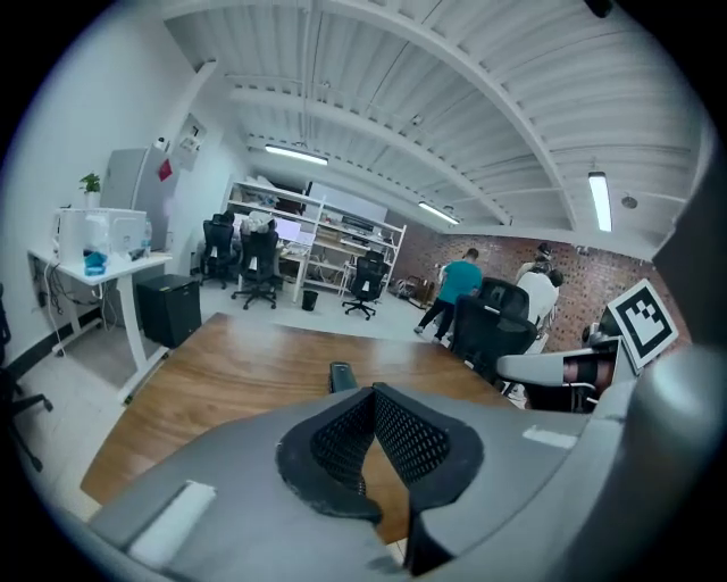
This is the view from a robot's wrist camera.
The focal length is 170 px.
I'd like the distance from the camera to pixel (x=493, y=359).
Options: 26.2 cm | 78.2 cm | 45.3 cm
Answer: 78.2 cm
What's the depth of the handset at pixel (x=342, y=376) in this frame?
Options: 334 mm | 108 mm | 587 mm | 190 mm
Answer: 334 mm
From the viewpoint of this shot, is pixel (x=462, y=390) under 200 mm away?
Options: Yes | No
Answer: No
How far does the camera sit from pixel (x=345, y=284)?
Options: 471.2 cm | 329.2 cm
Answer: 329.2 cm
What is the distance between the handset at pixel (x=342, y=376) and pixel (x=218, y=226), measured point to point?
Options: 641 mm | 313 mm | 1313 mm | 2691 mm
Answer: 2691 mm
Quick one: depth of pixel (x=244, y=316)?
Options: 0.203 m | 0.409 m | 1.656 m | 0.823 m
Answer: 1.656 m
